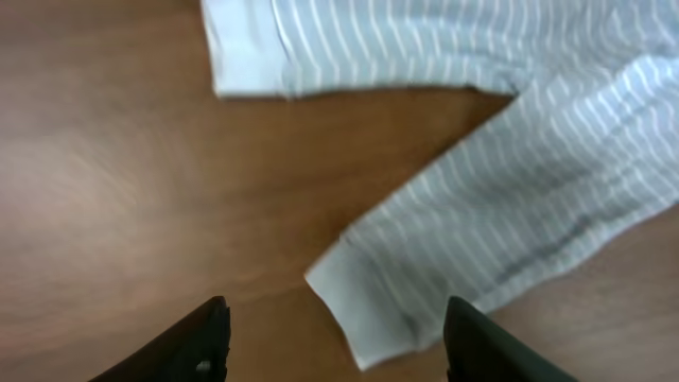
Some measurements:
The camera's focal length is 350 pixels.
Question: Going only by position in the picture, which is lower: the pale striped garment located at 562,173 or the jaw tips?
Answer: the jaw tips

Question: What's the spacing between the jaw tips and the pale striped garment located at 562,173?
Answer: 18.6 centimeters

